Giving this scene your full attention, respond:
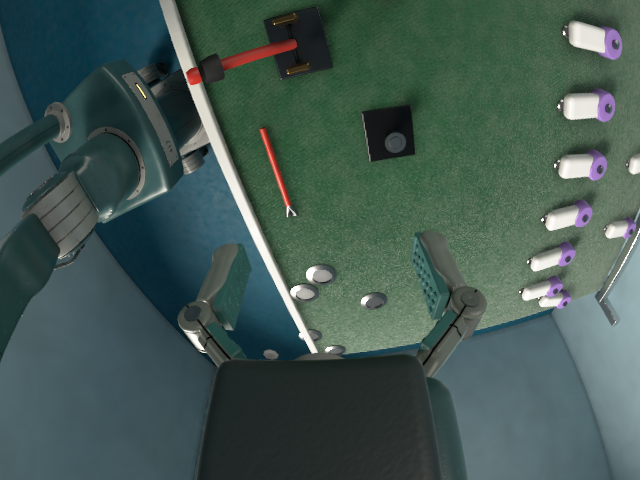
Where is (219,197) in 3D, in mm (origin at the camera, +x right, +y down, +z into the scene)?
(-545, -230, 1476)

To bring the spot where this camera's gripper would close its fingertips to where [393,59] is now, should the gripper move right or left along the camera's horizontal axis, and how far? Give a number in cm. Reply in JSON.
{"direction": "right", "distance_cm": 11.8}

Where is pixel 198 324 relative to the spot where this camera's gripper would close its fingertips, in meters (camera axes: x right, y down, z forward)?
(-0.043, 0.023, -0.035)

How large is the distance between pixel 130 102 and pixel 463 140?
2.029 ft

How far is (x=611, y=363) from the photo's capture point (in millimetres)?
1283

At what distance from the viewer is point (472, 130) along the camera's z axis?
0.471 meters

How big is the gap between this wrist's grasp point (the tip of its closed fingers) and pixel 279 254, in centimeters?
56.8

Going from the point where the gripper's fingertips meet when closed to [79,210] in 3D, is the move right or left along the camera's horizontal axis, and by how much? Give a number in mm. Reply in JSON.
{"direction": "left", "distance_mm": 362}

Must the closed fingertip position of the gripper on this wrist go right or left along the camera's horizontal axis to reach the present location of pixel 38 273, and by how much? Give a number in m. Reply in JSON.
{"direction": "left", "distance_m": 0.358}

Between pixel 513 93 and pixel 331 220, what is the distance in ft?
1.533

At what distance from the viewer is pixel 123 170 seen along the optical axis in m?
0.411

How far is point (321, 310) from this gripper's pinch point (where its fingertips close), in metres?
0.728

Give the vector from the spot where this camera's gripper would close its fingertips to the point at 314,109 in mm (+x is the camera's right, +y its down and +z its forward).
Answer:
(-13, -230, 341)

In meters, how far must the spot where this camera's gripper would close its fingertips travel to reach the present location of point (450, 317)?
0.058

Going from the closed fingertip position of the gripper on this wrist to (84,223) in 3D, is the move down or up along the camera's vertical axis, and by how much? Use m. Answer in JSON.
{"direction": "up", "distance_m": 0.029}

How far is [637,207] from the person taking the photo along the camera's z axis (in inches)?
21.43

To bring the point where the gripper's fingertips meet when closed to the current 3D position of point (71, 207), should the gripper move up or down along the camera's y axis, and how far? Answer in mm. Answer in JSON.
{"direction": "up", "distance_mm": 52}

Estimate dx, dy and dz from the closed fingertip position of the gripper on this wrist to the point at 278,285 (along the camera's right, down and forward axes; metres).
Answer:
(-0.111, 0.113, 0.606)

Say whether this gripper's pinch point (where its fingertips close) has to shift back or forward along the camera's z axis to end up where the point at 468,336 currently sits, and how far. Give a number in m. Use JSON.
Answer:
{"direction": "back", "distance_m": 0.034}

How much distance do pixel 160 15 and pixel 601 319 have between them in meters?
3.502
